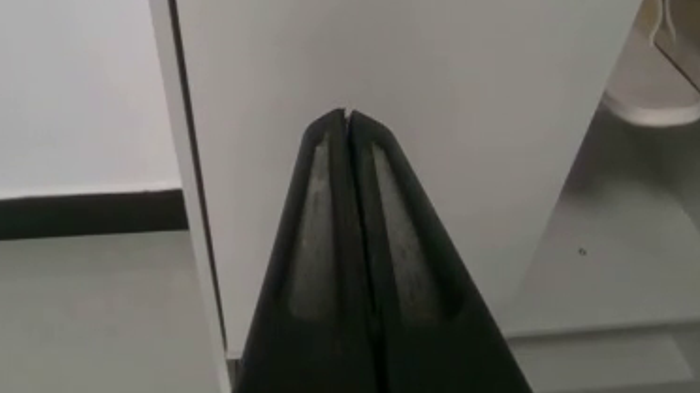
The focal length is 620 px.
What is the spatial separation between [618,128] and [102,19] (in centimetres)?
57.3

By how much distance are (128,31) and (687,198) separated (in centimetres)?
58.0

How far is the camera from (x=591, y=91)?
0.356m

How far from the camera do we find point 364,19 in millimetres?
293

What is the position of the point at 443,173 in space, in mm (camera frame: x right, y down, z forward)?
(55, -14, 383)

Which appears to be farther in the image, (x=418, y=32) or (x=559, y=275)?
(x=559, y=275)

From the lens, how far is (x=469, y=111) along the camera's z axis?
0.351m

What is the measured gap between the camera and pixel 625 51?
0.481 metres

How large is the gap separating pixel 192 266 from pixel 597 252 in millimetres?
437

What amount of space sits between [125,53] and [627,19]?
1.473 feet

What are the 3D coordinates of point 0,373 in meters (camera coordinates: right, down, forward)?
(-0.364, 0.185, 0.626)

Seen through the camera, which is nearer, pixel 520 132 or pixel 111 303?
pixel 520 132

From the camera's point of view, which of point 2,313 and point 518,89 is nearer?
point 518,89

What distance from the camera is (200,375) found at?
25.35 inches

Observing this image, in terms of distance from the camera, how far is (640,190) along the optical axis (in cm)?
67.8

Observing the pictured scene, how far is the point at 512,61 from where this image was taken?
331 millimetres

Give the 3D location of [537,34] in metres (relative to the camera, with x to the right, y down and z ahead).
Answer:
(0.094, -0.083, 0.321)

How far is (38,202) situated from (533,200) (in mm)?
556

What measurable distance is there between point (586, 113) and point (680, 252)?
33.0 cm

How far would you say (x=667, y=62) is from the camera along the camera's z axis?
47.4 cm

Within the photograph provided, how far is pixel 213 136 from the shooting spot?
12.77 inches
